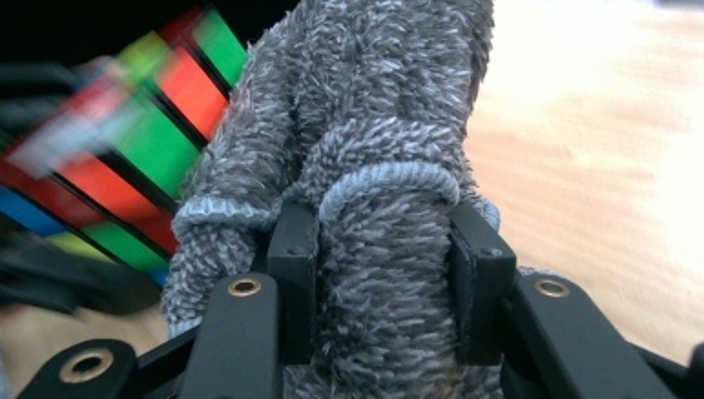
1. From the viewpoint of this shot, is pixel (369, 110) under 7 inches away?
Yes.
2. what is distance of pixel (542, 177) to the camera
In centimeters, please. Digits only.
27.1
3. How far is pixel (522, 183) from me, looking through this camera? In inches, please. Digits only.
10.7
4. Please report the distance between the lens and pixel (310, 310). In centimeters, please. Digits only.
7.5
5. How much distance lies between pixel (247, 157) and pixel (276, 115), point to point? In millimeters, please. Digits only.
17
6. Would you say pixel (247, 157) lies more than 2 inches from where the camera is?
Yes.
